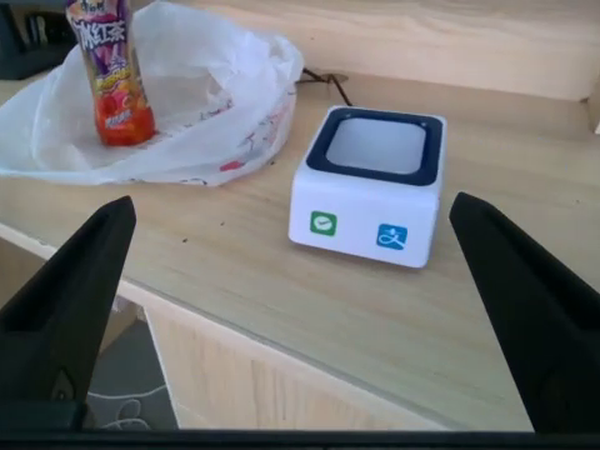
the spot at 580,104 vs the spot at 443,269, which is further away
The spot at 580,104.
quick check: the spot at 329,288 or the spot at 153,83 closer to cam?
The spot at 329,288.
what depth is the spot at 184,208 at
Approximately 35.2 centimeters.
